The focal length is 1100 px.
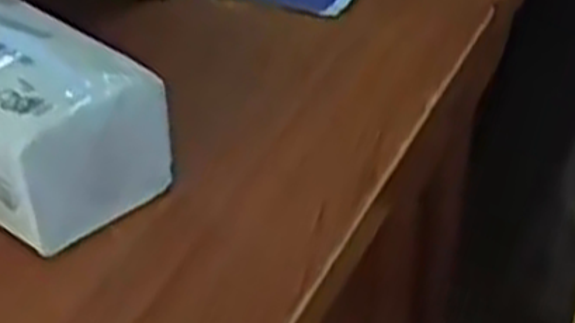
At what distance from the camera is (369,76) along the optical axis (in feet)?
2.265

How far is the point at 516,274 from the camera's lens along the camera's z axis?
1317 millimetres

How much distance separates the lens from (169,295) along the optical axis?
528mm

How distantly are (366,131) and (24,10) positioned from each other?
198mm

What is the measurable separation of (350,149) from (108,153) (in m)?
0.145

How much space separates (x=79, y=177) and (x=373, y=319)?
37.1 centimetres

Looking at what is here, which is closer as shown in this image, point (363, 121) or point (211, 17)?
point (363, 121)

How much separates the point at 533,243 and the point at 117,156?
0.848 m

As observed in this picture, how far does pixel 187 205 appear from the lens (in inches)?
22.78

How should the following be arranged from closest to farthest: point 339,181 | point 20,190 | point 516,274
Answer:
point 20,190 < point 339,181 < point 516,274

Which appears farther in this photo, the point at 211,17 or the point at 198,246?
the point at 211,17

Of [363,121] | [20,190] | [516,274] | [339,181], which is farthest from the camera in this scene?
[516,274]

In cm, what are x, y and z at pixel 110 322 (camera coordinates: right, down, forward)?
(-8.0, 7.3, 50.9)

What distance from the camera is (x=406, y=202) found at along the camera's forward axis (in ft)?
2.636

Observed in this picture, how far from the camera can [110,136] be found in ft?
1.786

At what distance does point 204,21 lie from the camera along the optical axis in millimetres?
723

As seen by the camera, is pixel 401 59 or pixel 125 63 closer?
pixel 125 63

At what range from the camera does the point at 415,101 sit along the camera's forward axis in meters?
0.667

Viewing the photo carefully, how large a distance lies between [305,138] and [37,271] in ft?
0.566

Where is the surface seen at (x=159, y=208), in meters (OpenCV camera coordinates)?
(-0.065, 0.024, 0.576)

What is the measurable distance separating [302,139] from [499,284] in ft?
2.427

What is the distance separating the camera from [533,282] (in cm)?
132.7

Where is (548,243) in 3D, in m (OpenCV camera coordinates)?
(0.316, 0.099, 1.310)
